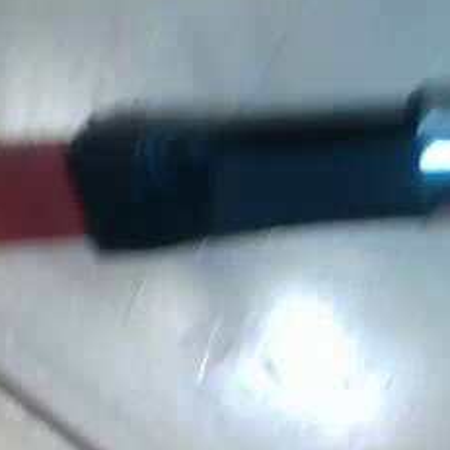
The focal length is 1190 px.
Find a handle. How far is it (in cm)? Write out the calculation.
Pixel: (162, 180)
Opposite edges: (326, 111), (334, 220)
Size in the image = √((334 − 326)² + (220 − 111)²) = 109 px
Real size ≈ 2.2 cm
Depth = focal length × real size / size in the image = 1190 × 2.2 / 109 = 24.0 cm
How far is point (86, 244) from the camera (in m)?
0.267
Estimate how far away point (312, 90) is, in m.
0.252
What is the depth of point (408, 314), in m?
0.250
